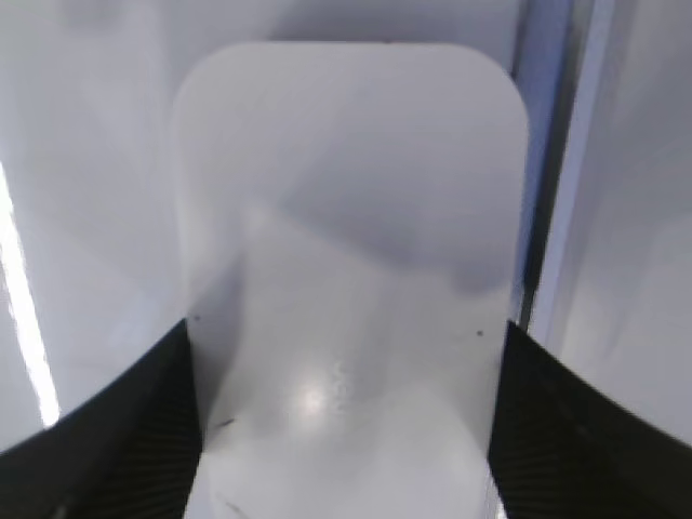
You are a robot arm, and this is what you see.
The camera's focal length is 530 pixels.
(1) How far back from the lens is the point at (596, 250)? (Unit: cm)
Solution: 13.5 cm
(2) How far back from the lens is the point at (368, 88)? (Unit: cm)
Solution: 8.7 cm
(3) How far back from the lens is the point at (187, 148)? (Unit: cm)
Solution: 9.1 cm
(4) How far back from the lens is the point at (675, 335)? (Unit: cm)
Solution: 14.9 cm
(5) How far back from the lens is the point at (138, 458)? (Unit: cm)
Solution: 7.6 cm
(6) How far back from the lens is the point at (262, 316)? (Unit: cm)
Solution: 10.0 cm
